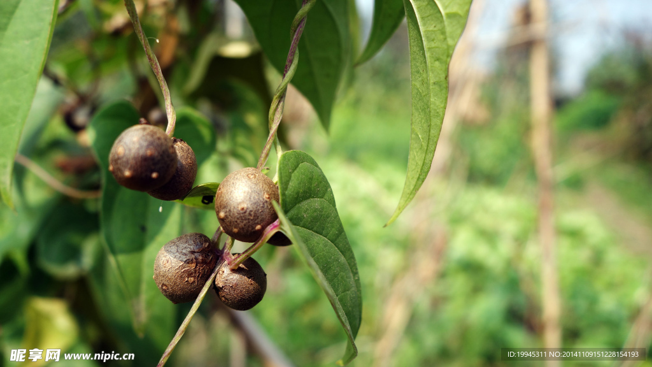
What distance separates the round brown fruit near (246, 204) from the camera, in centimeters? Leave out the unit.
12.3

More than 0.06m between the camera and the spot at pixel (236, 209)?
Yes

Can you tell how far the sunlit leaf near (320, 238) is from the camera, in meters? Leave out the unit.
0.136

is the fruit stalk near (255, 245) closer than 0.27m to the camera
Yes

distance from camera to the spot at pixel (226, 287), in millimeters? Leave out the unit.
133

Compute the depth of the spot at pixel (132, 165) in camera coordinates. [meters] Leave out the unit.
0.119

